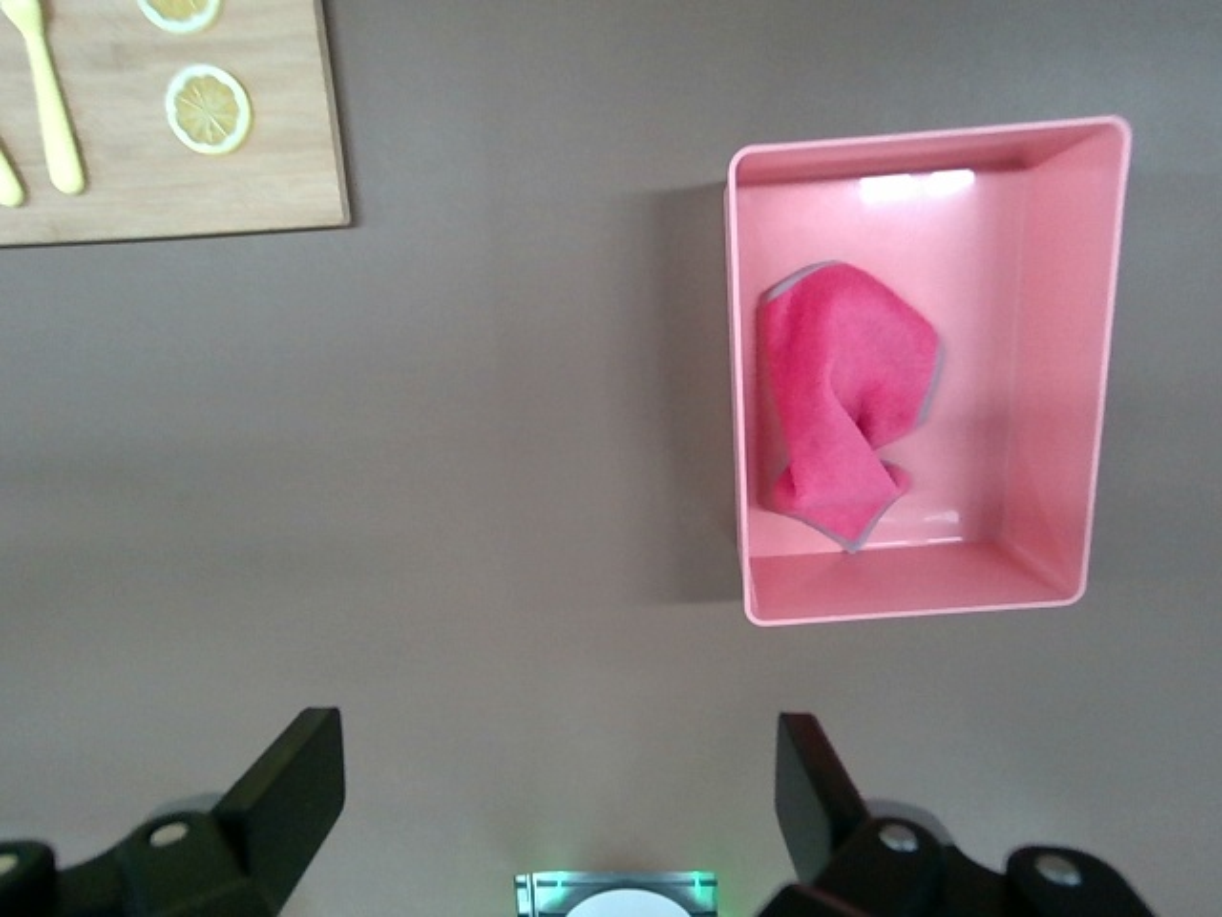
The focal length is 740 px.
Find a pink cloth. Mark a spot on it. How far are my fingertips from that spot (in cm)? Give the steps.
Where the fingertips would meet: pixel (567, 731), depth ~ 16.4 cm
Pink cloth: pixel (846, 348), depth ~ 54.4 cm
Ahead = object depth - fingertip depth = 54.4 - 16.4 = 38.0 cm
Right of the fingertips ~ 18.1 cm
Down from the fingertips ~ -14.3 cm
Total distance = sqrt(ahead**2 + right**2 + down**2) = sqrt(38.0**2 + 18.1**2 + (-14.3)**2) = 44.5 cm
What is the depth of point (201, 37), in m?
0.51
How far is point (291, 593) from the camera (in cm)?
63.7
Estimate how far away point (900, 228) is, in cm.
55.4
